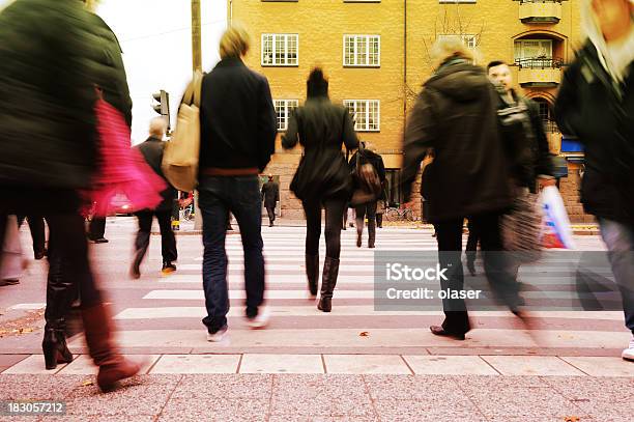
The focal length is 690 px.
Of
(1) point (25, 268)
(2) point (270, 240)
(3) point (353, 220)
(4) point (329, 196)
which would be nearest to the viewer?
(1) point (25, 268)

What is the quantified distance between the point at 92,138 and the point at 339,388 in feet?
5.61

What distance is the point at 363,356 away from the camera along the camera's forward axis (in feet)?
13.8

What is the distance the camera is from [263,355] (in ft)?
13.9

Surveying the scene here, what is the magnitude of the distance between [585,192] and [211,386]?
2.34m

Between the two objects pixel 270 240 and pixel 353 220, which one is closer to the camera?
pixel 270 240

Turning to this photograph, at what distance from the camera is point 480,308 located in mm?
6109

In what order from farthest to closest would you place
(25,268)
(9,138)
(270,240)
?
(270,240), (25,268), (9,138)

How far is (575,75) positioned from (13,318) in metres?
4.66

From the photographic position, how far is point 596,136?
3457 mm

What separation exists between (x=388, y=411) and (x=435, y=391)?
416mm

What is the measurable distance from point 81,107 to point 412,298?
4.41 m

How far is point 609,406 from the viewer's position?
3.23 meters

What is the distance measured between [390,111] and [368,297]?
27957 millimetres

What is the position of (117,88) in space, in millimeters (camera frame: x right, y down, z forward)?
(-969, -594, 3332)

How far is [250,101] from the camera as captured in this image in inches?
191

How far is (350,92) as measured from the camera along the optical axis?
33.9 meters

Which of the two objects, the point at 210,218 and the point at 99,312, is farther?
the point at 210,218

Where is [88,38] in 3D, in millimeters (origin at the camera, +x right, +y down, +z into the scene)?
(-1012, -762, 3037)

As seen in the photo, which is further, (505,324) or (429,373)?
(505,324)

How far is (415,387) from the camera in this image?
139 inches

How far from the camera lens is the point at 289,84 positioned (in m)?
33.7

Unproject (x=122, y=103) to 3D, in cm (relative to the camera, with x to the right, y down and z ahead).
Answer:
(-96, -53, 338)
